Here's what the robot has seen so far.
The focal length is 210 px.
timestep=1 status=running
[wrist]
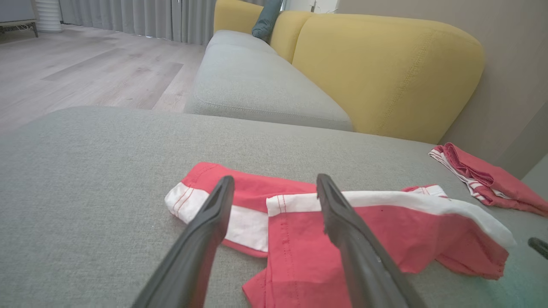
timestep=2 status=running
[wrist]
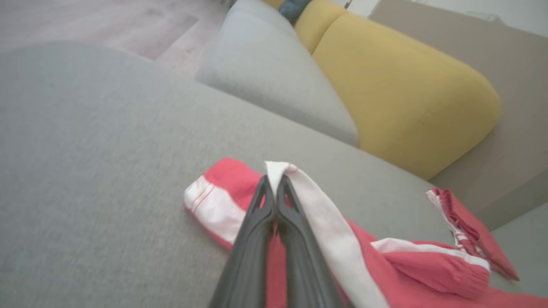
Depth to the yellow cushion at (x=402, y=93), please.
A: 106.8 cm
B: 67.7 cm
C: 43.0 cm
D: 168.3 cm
B: 67.7 cm
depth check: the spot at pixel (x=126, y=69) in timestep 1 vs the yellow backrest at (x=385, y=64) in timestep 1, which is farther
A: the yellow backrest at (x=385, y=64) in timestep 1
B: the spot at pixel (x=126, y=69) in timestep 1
B: the spot at pixel (x=126, y=69) in timestep 1
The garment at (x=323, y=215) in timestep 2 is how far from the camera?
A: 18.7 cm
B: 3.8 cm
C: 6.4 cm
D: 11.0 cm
D: 11.0 cm
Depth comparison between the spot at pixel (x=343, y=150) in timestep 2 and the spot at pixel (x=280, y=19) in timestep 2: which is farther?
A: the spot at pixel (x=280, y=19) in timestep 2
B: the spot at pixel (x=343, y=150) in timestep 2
A: the spot at pixel (x=280, y=19) in timestep 2
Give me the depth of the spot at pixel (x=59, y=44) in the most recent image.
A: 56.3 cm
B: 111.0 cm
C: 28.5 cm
C: 28.5 cm
